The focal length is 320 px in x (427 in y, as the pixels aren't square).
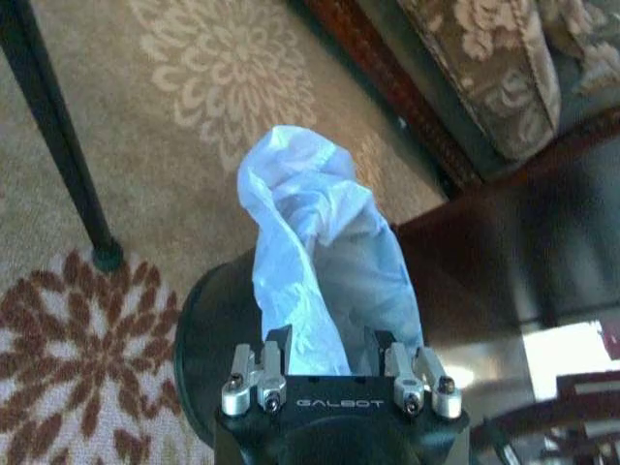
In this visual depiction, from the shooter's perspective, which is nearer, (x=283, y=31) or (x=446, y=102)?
(x=283, y=31)

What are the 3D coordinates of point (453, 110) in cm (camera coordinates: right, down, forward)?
(45.2, -30.6, 102.4)

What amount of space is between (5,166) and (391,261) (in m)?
0.47

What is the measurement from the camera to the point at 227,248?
547 mm

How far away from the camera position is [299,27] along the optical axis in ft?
2.82

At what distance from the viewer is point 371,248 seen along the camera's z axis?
1.421 feet

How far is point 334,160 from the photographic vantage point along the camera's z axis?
37.9 centimetres

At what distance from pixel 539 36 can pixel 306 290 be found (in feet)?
2.97

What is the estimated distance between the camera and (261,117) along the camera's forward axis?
0.68 m

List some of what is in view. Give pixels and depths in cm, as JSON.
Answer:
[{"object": "light bin", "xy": [208, 330], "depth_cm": 42.0}]

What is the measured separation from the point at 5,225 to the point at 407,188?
1051 mm

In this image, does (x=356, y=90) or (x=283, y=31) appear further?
(x=356, y=90)

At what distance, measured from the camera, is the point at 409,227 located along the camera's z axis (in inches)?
32.41

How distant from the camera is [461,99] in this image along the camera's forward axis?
89.0 cm

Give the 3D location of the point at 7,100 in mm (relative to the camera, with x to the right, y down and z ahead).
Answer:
(-367, -122, 376)

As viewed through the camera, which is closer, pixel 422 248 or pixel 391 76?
pixel 422 248

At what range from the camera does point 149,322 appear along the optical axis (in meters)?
0.43

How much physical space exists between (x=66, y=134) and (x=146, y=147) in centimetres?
25.5
